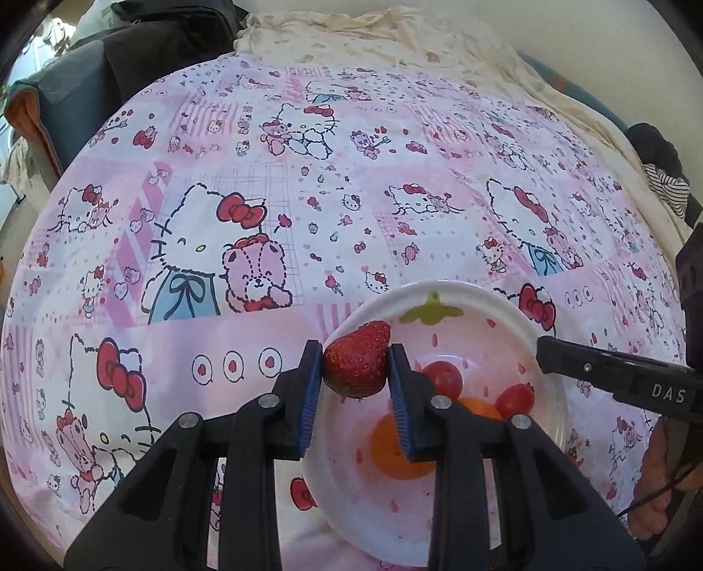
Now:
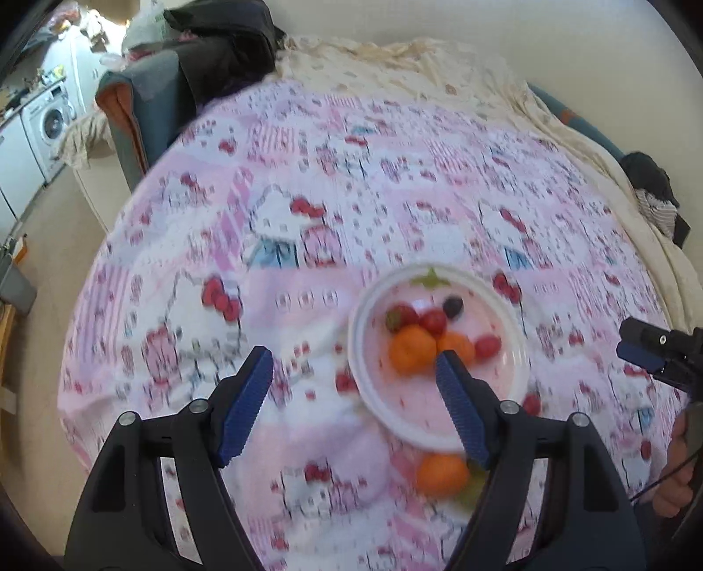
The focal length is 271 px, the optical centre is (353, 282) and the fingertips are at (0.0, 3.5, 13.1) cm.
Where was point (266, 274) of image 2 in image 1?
[172, 329]
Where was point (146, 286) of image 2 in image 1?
[47, 353]
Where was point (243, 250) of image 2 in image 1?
[145, 291]
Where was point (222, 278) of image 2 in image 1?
[117, 339]
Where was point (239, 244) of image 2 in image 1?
[142, 282]
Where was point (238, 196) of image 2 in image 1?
[145, 206]
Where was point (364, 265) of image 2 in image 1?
[324, 296]
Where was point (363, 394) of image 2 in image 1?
[326, 513]
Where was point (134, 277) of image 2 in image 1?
[37, 341]
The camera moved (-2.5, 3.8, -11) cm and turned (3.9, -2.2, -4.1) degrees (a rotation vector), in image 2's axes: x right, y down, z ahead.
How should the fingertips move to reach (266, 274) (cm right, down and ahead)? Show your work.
Match in image 1: (172, 329)
Lens distortion: too large to triangulate
Estimated depth ≈ 25.2 cm
Right of the camera ≈ -8.3 cm
Down from the camera ≈ -0.8 cm
From the fingertips = (right, down, depth) - fingertips = (-8.3, -0.8, 25.2) - (0.0, 3.5, 13.1) = (-8.3, -4.3, 12.1) cm
Would closing now pinch that exact spot? no
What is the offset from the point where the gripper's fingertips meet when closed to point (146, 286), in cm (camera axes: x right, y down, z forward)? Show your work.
Match in image 1: (47, 353)
Lens distortion: too large to triangulate
Estimated depth ≈ 20.6 cm
Right of the camera ≈ -20.1 cm
Down from the camera ≈ 0.4 cm
From the fingertips = (right, down, depth) - fingertips = (-20.1, 0.4, 20.6) - (0.0, 3.5, 13.1) = (-20.1, -3.1, 7.5) cm
Would closing now pinch that exact spot? no
